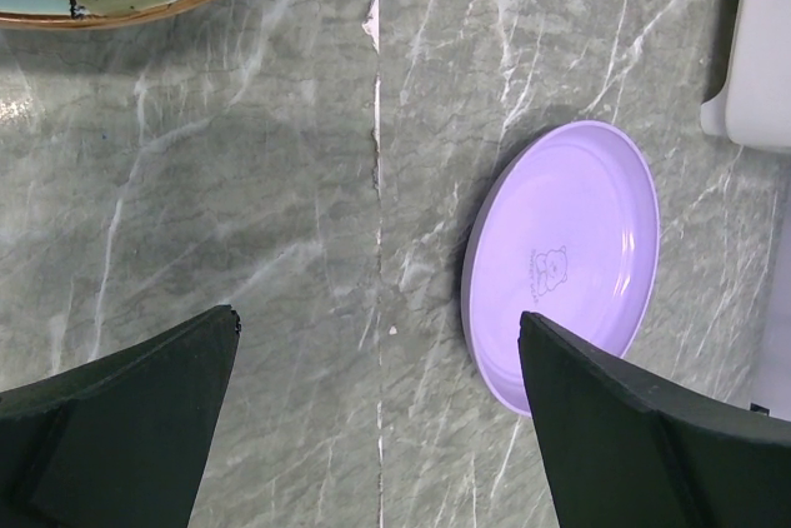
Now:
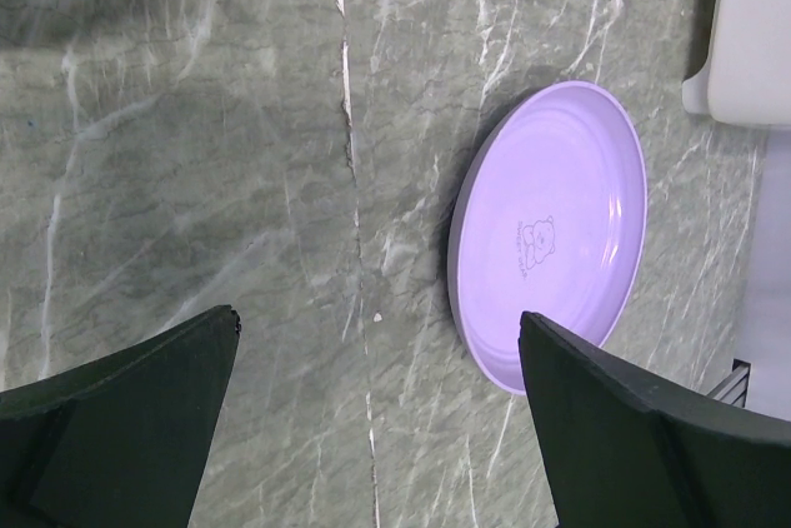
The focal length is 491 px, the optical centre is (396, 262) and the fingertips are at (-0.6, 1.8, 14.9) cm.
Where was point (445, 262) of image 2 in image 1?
[459, 283]
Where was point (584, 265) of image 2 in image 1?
[595, 295]
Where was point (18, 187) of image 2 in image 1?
[88, 190]
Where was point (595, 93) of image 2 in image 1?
[610, 132]
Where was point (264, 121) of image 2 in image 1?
[301, 144]
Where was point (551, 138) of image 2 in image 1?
[567, 172]
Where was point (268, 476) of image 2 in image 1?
[281, 472]
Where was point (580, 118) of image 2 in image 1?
[596, 155]
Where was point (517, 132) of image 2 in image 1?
[534, 165]
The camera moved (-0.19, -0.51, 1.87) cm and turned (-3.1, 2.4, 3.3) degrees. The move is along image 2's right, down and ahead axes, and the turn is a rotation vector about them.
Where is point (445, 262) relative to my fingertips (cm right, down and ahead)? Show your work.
Same point in image 1: (459, 283)
Lens distortion: small
Without the rotation = (459, 283) rotated by (3.1, -2.4, -3.3) degrees = (438, 253)
Shift in y = 253 - 262 = -9 px, too small to triangulate
Depth by eye ≈ 28.7 cm
Right of the camera = (x - centre x) · depth / focal length = (445 - 396) · 28.7 / 491 = 2.9 cm
Down from the camera = (y - centre y) · depth / focal length = (262 - 262) · 28.7 / 491 = 0.0 cm
Offset = (right, down, depth) - fingertips = (2.9, 0.0, 28.7) - (-0.6, 1.8, 14.9) = (3.5, -1.8, 13.8) cm
Would closing now pinch that exact spot? no
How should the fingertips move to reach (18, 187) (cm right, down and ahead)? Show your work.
Same point in image 1: (88, 190)
Lens distortion: small
Without the rotation = (88, 190) rotated by (3.1, -2.4, -3.3) degrees = (51, 179)
Shift in x = 51 - 18 = 33 px
Pixels from centre = 51 - 396 = -345 px
Depth = (focal length · move right - pixels from centre · move ahead) / shift = (491 · (-0.19) - (-345) · 1.87) / 33 = (-93.29 - (-645.15)) / 33 = 551.86 / 33 = 16.7 cm
Right of the camera ≈ -13.1 cm
Down from the camera ≈ -2.6 cm
Offset = (right, down, depth) - fingertips = (-13.1, -2.6, 16.7) - (-0.6, 1.8, 14.9) = (-12.5, -4.4, 1.8) cm
Would closing now pinch that exact spot? no
